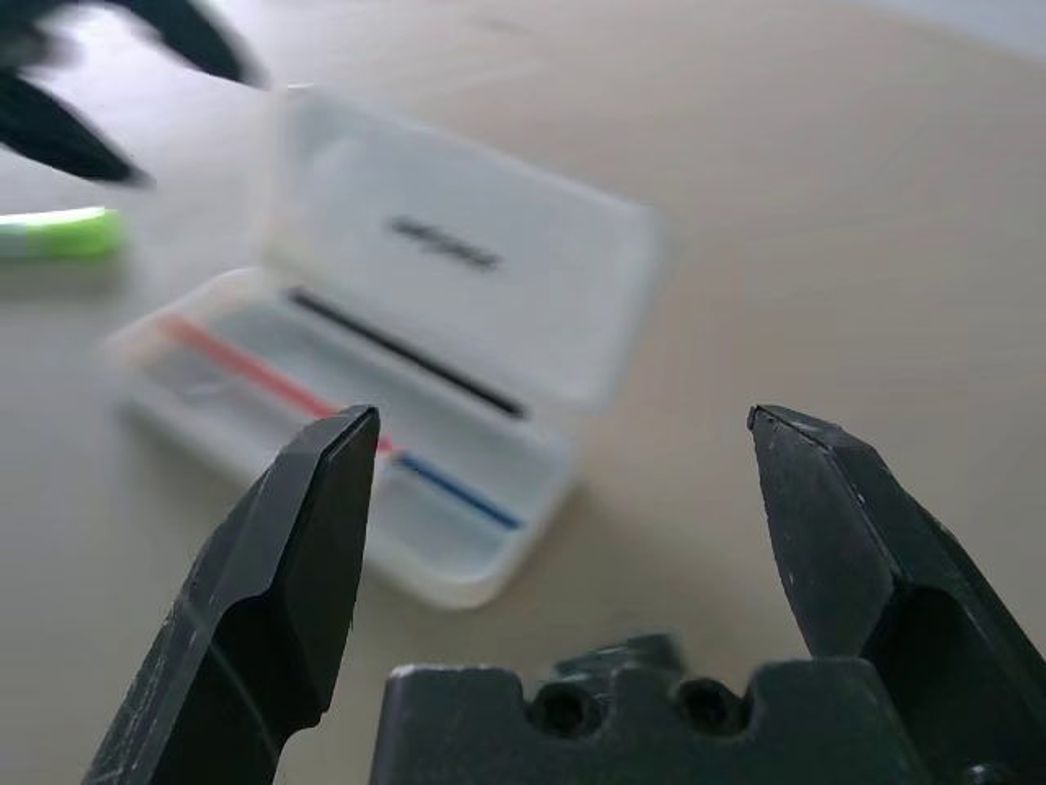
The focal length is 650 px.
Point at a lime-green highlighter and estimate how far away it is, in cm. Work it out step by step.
Location: (82, 233)
Edges: (60, 212), (61, 258)
Size in the image = sqrt((61 - 60)**2 + (258 - 212)**2) = 46 px
Physical size ~ 2.4 cm
Depth = focal length * physical size / size in the image = 650 * 2.4 / 46 = 33.9 cm
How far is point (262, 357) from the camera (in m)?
0.29
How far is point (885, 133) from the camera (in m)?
0.54
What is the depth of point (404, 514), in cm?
24.6
